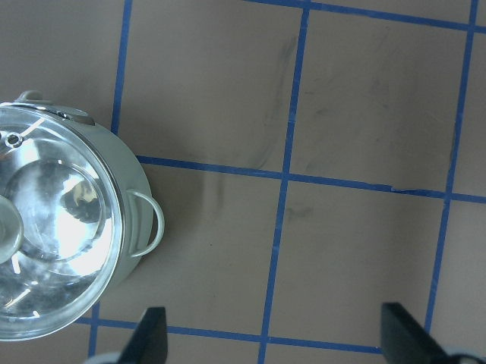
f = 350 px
**Question:** do i go right to grab the lid at pixel <61, 221>? (Y/N)
**Answer:** N

**Question:** how far do I still have to push forward to be even with the lid at pixel <61, 221>
Tell me briefly.
**Answer:** Around 273 mm to go.

